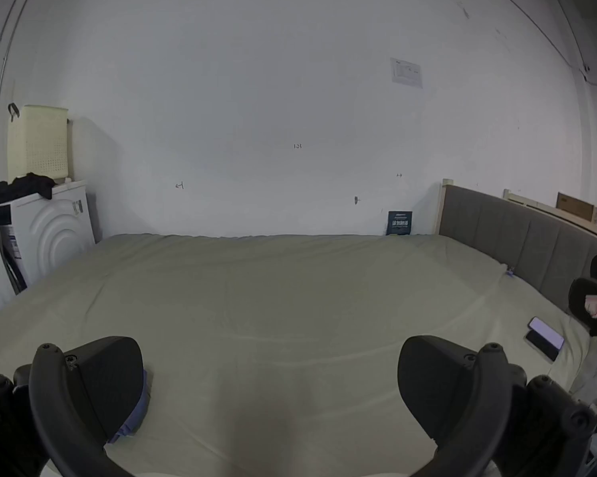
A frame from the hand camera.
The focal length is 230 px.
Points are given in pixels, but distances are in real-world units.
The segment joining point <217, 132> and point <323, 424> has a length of 122.1 cm.
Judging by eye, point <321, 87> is 102.1 cm from the camera.
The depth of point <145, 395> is 28.9 cm.
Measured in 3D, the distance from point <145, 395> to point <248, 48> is 143.3 cm.
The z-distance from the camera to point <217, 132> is 103.4 cm.
